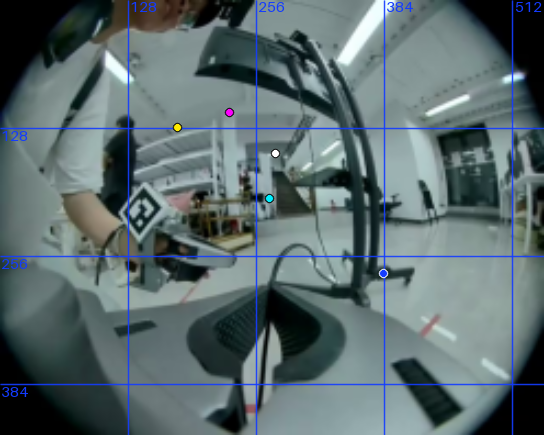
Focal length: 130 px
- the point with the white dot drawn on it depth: 7.51 m
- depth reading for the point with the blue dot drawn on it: 0.53 m
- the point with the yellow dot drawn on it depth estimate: 2.18 m
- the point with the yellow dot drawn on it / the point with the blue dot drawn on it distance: 4.12 m
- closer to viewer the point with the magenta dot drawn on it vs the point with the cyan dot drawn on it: the point with the magenta dot drawn on it
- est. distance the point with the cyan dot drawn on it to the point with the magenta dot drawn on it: 2.71 m
